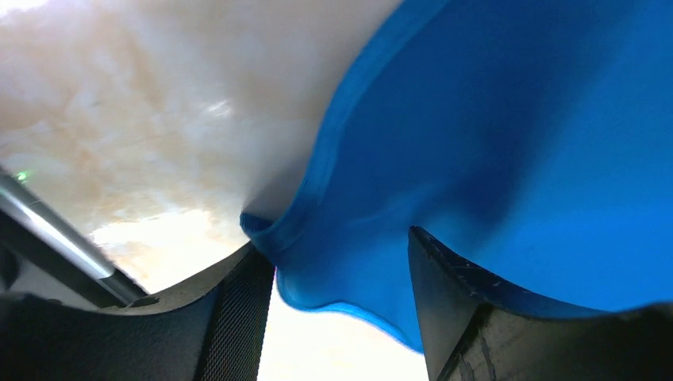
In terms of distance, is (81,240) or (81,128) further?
(81,240)

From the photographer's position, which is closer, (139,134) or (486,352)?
(486,352)

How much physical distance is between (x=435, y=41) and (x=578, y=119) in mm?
57

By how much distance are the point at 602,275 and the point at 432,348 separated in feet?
0.416

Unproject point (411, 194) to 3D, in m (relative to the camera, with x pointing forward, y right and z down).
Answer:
(0.132, 0.027, 0.001)

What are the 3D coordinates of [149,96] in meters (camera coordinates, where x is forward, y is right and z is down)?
(0.101, -0.057, -0.028)

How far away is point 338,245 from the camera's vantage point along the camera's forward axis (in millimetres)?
148

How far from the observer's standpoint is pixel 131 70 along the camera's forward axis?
0.311 feet

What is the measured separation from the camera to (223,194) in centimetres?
13.0

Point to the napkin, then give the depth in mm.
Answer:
(492, 119), 110 mm

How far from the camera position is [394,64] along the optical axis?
0.316ft

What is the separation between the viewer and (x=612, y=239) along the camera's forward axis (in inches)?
6.10

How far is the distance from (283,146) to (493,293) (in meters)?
0.076

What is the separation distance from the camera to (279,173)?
12.4 cm

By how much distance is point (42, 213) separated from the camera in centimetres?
13.5

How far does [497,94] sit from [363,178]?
51 mm

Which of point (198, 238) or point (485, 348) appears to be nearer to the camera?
point (485, 348)

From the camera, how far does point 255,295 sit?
4.49 inches
